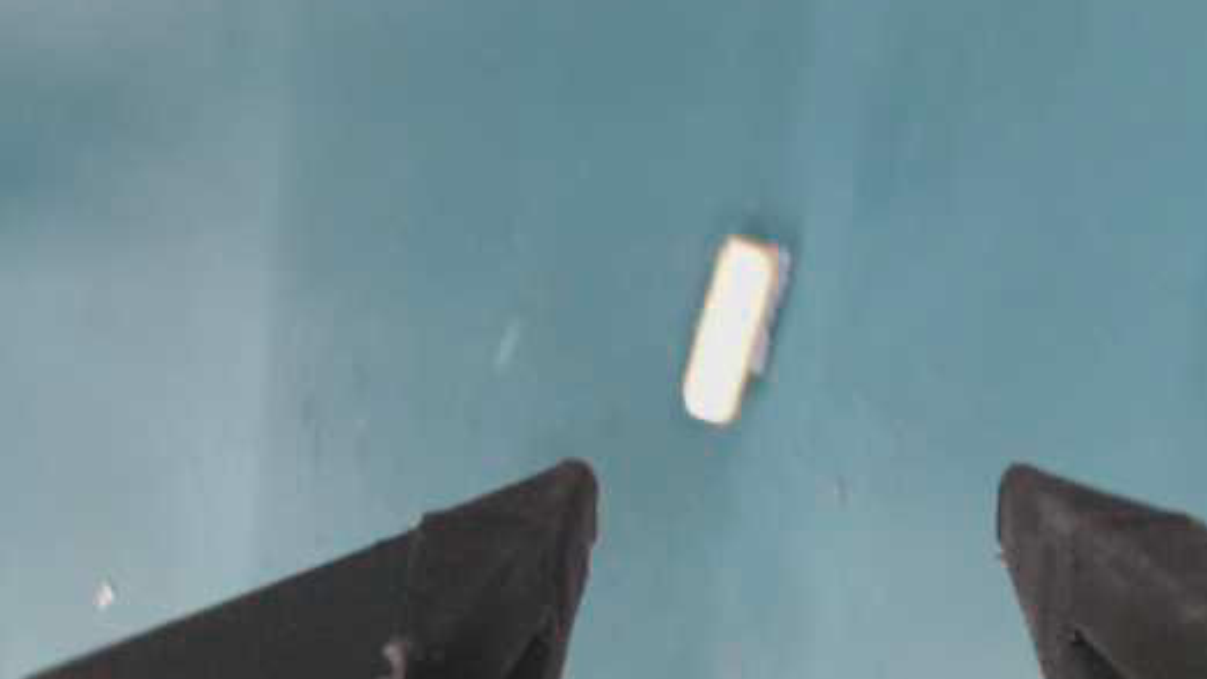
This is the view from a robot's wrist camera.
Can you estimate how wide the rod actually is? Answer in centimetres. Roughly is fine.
1 centimetre

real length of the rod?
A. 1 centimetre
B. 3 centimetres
B

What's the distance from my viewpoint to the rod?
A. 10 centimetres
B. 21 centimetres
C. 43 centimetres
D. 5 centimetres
B

